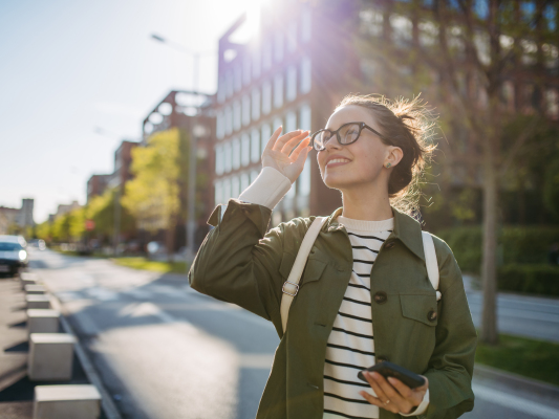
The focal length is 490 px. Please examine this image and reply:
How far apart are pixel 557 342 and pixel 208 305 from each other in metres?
8.37

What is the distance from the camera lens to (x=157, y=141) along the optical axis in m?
36.2

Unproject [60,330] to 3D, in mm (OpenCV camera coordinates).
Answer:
(-3941, 2179, 8959)

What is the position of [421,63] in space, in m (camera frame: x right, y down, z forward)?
(2.54, -2.63, 8.78)

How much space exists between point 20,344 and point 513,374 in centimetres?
688

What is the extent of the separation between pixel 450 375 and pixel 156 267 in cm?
2873

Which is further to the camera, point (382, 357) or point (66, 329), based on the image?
point (66, 329)

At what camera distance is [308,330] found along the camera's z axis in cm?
165

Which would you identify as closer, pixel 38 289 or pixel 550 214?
pixel 38 289

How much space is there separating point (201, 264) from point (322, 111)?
32.1m

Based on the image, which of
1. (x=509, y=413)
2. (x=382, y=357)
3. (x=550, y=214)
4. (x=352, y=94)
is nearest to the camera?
(x=382, y=357)

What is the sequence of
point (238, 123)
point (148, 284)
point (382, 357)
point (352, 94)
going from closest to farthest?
point (382, 357) → point (352, 94) → point (148, 284) → point (238, 123)

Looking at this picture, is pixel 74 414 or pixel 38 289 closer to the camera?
pixel 74 414

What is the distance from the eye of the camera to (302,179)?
3410 centimetres

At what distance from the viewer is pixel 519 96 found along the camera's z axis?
9.03 m

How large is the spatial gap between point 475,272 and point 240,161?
24.8 metres

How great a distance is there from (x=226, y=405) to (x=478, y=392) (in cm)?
295

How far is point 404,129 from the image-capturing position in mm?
1980

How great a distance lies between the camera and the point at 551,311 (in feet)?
44.4

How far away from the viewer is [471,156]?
8.88 metres

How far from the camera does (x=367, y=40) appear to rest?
915 cm

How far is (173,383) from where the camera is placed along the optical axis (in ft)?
19.5

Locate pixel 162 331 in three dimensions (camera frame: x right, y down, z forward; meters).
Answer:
(-2.20, 2.29, 9.30)
